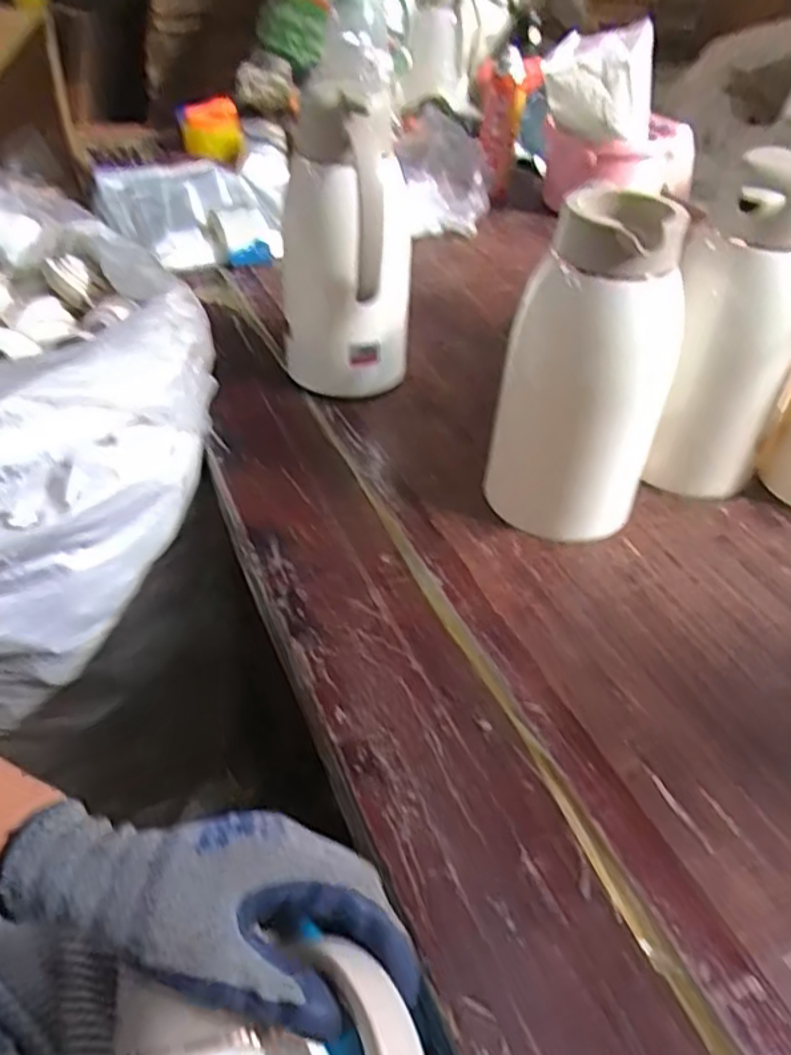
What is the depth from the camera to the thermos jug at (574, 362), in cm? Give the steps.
Edges: (630, 189), (542, 538)
Real size across the view ≈ 28.9 cm
Size in pixels = √((630 - 542)² + (538 - 189)²) = 360 px
Focal length ≈ 750 px
Distance from the camera = focal length · real size / size in pixels = 750 · 28.9 / 360 = 60.2 cm
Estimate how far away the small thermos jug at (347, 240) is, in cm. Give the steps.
Edges: (347, 88), (347, 398)
Real size across the view ≈ 29.3 cm
Size in pixels = 398 - 88 = 310 px
Distance from the camera = focal length · real size / size in pixels = 750 · 29.3 / 310 = 70.9 cm
